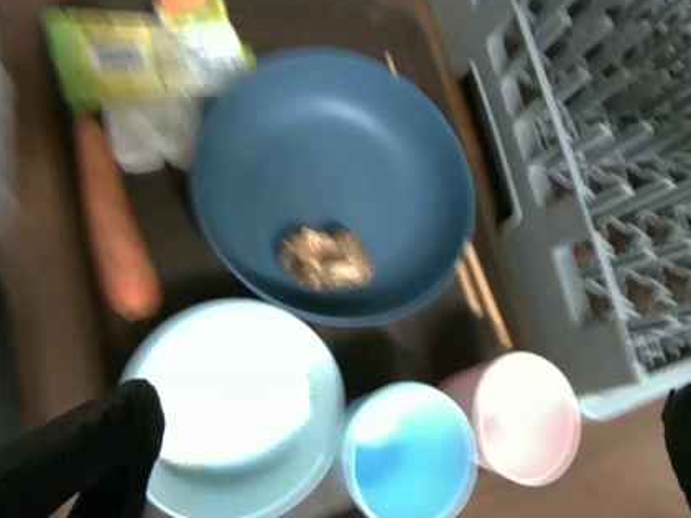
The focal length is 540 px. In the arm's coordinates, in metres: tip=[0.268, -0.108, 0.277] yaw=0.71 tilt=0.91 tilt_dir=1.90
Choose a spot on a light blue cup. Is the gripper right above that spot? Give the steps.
Light blue cup: pixel (408, 444)
Where the gripper would land: (222, 420)
Offset right in the picture ≈ 0.111 m
Offset up in the picture ≈ -0.014 m
Picture right, in the arm's axes = (cos(yaw), sin(yaw)) = (cos(0.71), sin(0.71)) = (0.758, 0.652)
Picture up, in the arm's axes = (-sin(yaw), cos(yaw)) = (-0.652, 0.758)
Move = offset right * picture right + offset up * picture up = 0.111 * (0.758, 0.652) + (-0.014) * (-0.652, 0.758) = (0.093, 0.062) m
New position = tip + move = (0.268, -0.108) + (0.093, 0.062) = (0.361, -0.046) m
Distance to move = sqrt(0.093^2 + 0.062^2) = 0.112 m
Lined up (within 0.02 m)? 0.112 >= 0.02, so no
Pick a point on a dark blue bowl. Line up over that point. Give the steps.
Dark blue bowl: pixel (328, 150)
Where the gripper would land: (222, 420)
Offset right in the picture ≈ 0.054 m
Offset up in the picture ≈ 0.200 m
Picture right, in the arm's axes = (cos(yaw), sin(yaw)) = (cos(0.71), sin(0.71)) = (0.758, 0.652)
Picture up, in the arm's axes = (-sin(yaw), cos(yaw)) = (-0.652, 0.758)
Move = offset right * picture right + offset up * picture up = 0.054 * (0.758, 0.652) + 0.200 * (-0.652, 0.758) = (-0.089, 0.187) m
New position = tip + move = (0.268, -0.108) + (-0.089, 0.187) = (0.179, 0.079) m
Distance to move = sqrt((-0.089)^2 + 0.187^2) = 0.207 m
Lined up to begin with (within 0.02 m)? 0.207 >= 0.02, so no
